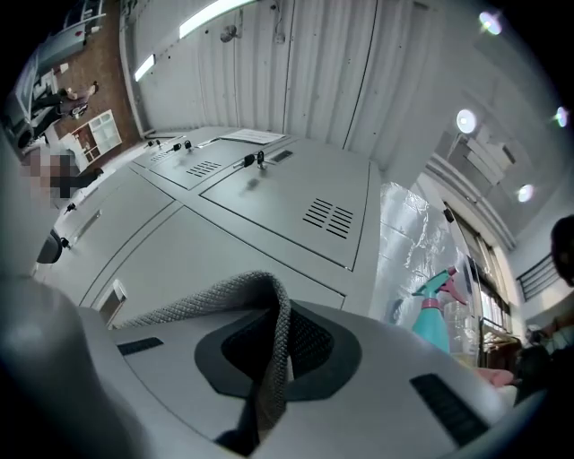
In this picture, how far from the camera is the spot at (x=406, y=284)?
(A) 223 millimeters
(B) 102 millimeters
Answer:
A
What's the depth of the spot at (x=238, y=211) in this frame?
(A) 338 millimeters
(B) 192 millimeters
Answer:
B
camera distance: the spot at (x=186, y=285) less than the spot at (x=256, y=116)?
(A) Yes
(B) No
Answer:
A
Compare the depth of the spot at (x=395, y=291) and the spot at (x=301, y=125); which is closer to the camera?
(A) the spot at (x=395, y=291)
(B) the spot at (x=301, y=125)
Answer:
A
